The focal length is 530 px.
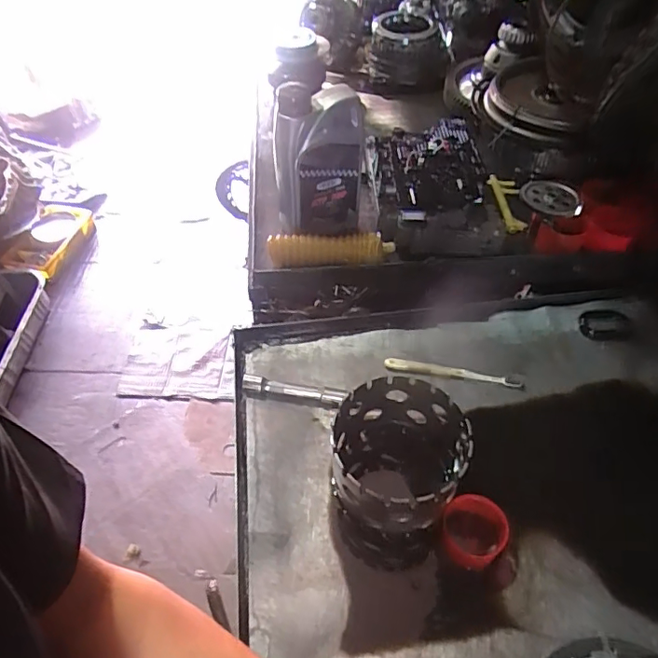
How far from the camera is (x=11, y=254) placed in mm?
2291

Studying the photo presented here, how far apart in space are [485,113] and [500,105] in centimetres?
3.0

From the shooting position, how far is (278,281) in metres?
0.771

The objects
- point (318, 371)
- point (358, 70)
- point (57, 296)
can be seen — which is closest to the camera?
point (318, 371)

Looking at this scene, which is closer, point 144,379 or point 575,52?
point 575,52

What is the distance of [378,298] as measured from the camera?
0.777m

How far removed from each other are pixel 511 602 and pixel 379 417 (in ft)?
0.783

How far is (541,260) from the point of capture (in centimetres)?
76.2

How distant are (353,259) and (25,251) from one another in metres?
2.054

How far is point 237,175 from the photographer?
3.972 feet

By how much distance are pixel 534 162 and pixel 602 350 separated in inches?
12.33

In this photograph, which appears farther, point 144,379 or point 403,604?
point 144,379

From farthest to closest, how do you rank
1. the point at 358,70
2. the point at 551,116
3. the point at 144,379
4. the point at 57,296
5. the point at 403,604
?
the point at 57,296 > the point at 144,379 > the point at 358,70 > the point at 551,116 > the point at 403,604

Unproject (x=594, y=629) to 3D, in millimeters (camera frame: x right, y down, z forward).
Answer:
(263, 299, 525)

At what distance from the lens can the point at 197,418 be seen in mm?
1669

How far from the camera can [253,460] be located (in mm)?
638

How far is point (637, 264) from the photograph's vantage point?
28.41 inches

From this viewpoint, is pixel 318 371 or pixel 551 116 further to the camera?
pixel 551 116

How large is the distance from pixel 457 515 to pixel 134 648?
1.179 ft

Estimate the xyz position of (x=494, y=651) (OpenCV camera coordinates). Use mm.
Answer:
(163, 316, 519)

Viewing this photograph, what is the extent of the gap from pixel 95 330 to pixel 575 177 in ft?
5.643

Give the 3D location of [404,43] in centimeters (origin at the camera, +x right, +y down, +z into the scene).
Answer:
(18.4, -69.0, 127.7)

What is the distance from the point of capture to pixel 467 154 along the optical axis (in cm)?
83.1
